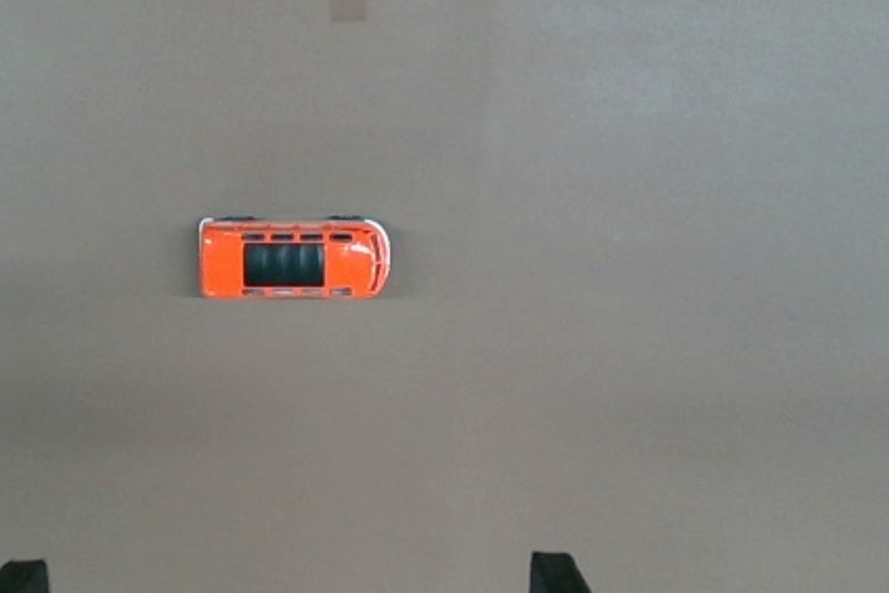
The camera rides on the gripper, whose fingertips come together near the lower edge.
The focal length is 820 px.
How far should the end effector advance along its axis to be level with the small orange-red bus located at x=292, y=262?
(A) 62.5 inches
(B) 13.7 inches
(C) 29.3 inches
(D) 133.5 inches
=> B
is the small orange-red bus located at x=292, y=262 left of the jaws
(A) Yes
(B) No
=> A
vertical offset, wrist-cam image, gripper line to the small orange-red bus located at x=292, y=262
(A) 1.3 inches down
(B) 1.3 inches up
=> B
